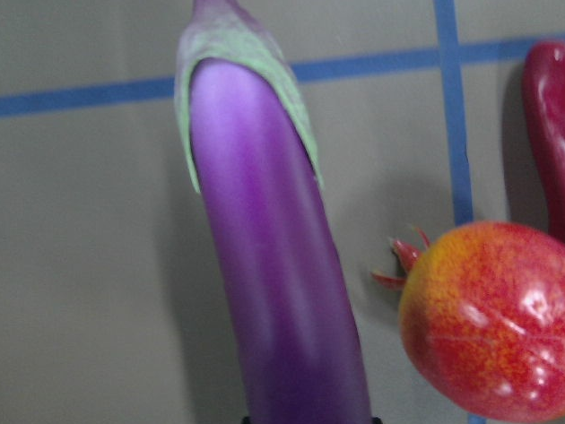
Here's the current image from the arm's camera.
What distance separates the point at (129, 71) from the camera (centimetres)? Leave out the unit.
19.3

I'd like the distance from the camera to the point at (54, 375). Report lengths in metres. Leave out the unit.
0.205

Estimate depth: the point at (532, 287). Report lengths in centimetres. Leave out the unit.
12.9

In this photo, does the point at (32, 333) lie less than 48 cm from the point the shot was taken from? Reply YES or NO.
YES.

